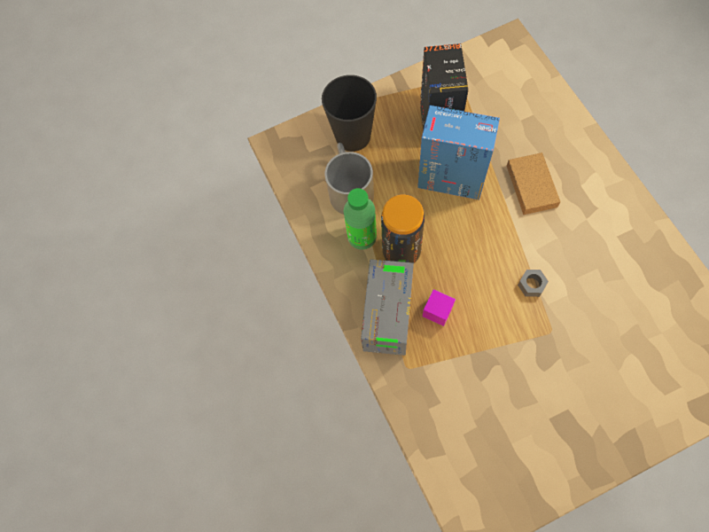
The range from the camera to the box at <456, 152> is 94.2 cm.
From where the picture was taken, the cup at <350, 105> is about 109.3 cm away.
In this image, the depth of the mug at <347, 176> is roughly 108.9 cm.
Comparing how far the surface at <171, 6> and the surface at <539, 168> are from the camera, the farther is the surface at <171, 6>.
Looking at the surface at <666, 157> and the surface at <453, 462>, what sits nearer the lens is the surface at <453, 462>.
The photo places the block at <438, 308> at a depth of 96.2 cm.
The surface at <523, 200> lies at roughly 103.4 cm from the camera.
The cup at <350, 105> and the mug at <347, 176> sit about 12.4 cm from each other.
